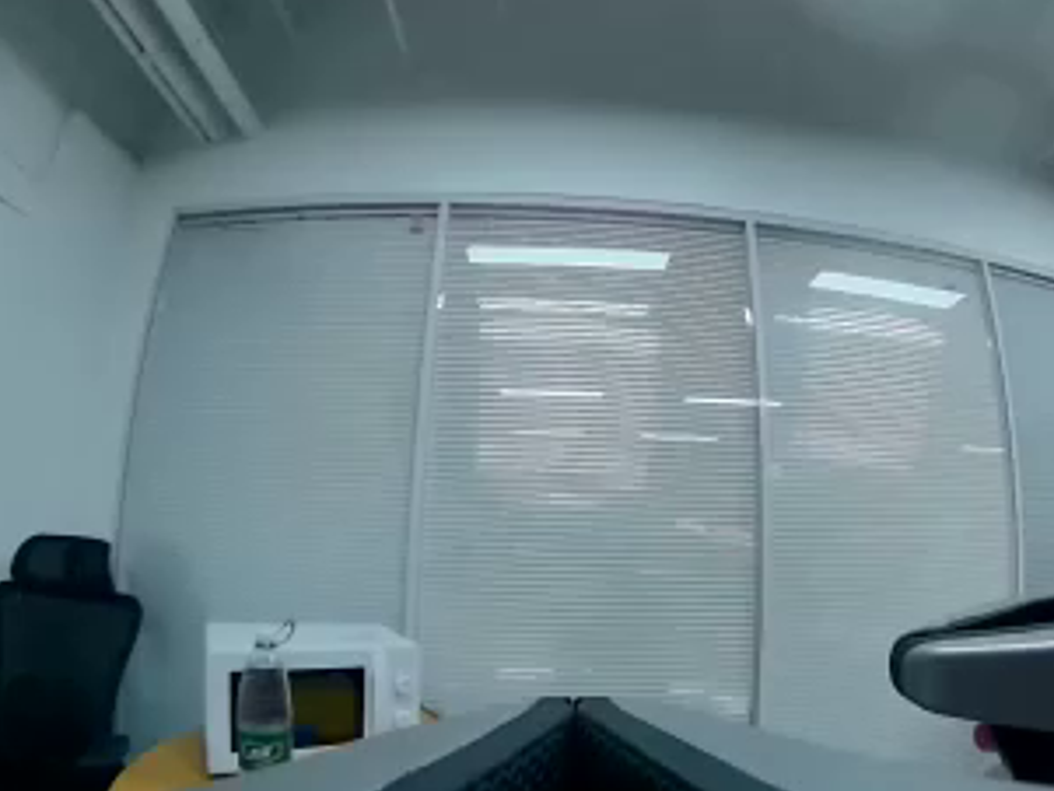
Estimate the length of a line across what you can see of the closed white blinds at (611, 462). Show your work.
Physical size ~ 107.4 cm
Opposite edges: (422, 451), (757, 471)
Apparent size = sqrt((757 - 422)**2 + (471 - 451)**2) = 336 px
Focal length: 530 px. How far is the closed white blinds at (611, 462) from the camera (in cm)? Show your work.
Distance from the camera = focal length * physical size / apparent size = 530 * 107.4 / 336 = 169.4 cm
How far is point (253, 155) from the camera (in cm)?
174.2
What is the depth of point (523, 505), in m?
1.607
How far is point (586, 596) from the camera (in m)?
1.566
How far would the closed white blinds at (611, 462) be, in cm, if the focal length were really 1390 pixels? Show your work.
Distance from the camera = focal length * physical size / apparent size = 1390 * 107.4 / 336 = 444.3 cm
